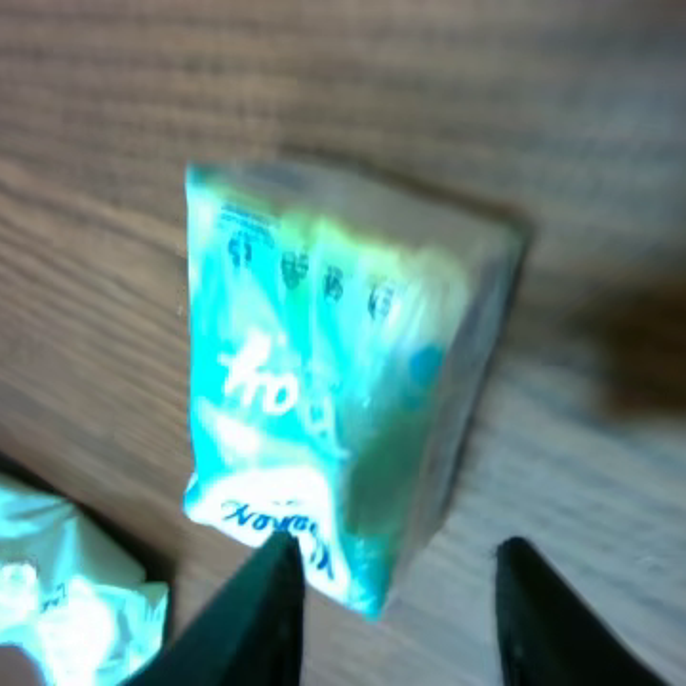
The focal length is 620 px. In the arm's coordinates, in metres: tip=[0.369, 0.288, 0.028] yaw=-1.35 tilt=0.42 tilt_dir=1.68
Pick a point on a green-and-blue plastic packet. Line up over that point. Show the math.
Green-and-blue plastic packet: pixel (353, 277)
Going straight down, the gripper lands at: (482, 459)
Error right in the image ≈ -0.011 m
Error up in the image ≈ 0.044 m
Image right, in the arm's axes = (cos(yaw), sin(yaw)) = (cos(-1.35), sin(-1.35)) = (0.219, -0.976)
Image up, in the arm's axes = (-sin(yaw), cos(yaw)) = (0.976, 0.219)
Move = error right * image right + error up * image up = -0.011 * (0.219, -0.976) + 0.044 * (0.976, 0.219) = (0.041, 0.020) m
New position = tip + move = (0.369, 0.288) + (0.041, 0.020) = (0.410, 0.308) m
Distance to move = sqrt(0.041^2 + 0.020^2) = 0.046 m
Already lined up (within 0.02 m)? 0.046 >= 0.02, so no
